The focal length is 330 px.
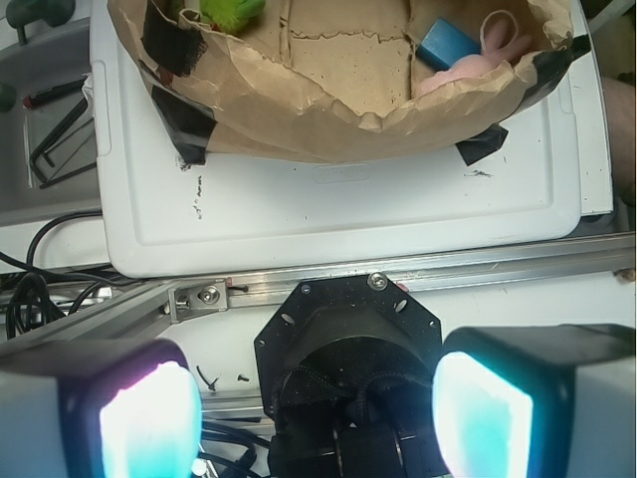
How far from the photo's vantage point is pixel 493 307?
28.0cm

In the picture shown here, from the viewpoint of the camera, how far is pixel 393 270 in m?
0.275

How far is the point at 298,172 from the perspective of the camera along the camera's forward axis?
27.6 centimetres
